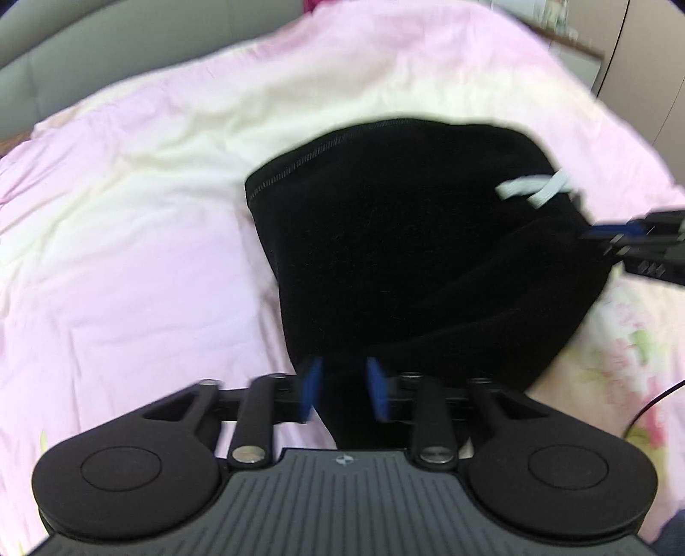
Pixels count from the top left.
1. Is the point at x=478, y=29 located more distant from the camera compared to the point at x=128, y=126? Format: JSON
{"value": true}
2. Is the point at x=98, y=354 located more distant from the camera compared to the point at x=201, y=38? Format: JSON
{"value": false}
3. Is the point at x=519, y=413 located more distant from the camera compared to the point at x=579, y=388? Format: JSON
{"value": false}
